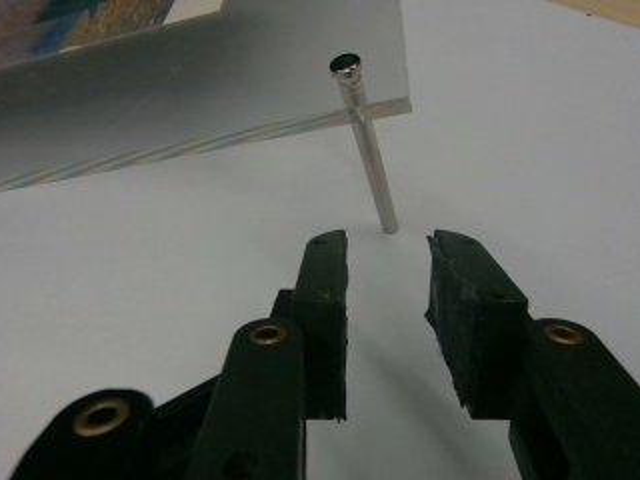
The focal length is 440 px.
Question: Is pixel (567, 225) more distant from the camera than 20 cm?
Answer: No

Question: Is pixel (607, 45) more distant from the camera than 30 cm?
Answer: No

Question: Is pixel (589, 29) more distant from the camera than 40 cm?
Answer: No

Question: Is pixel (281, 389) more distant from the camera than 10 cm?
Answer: No

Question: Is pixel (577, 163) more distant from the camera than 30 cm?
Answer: No

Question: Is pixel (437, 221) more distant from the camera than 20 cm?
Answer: No

